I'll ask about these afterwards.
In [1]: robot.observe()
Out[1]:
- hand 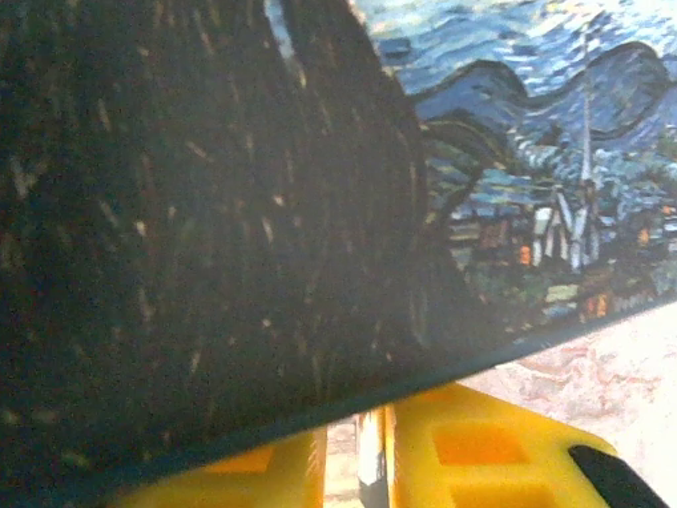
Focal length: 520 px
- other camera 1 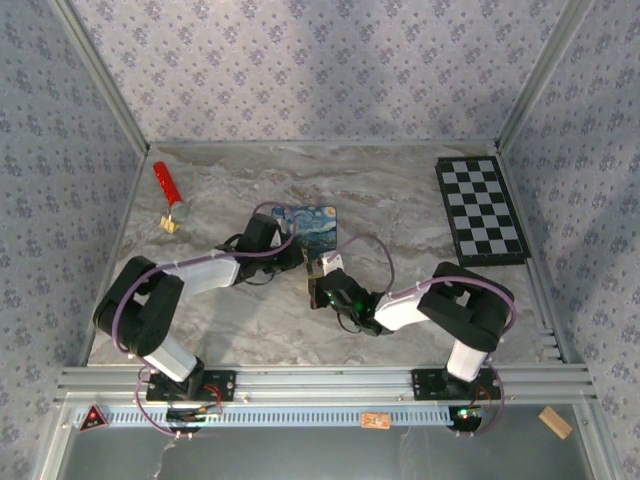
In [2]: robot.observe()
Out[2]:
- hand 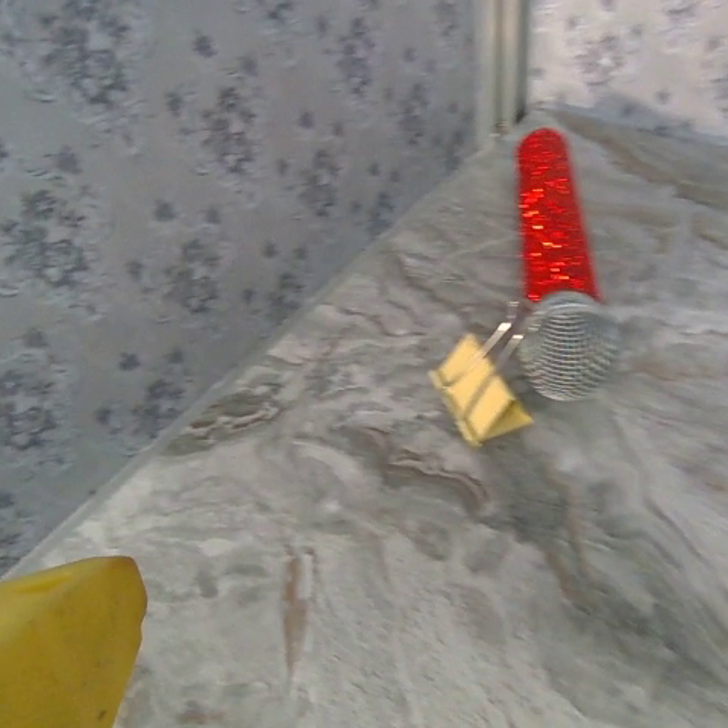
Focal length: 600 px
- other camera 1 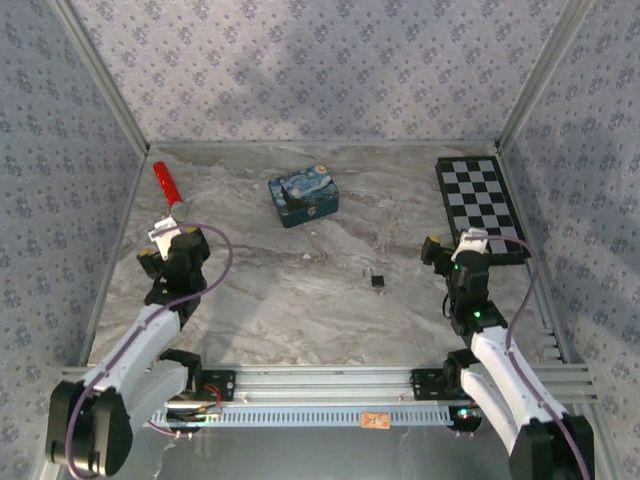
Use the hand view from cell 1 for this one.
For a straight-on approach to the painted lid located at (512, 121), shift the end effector 22mm to the right and 50mm up.
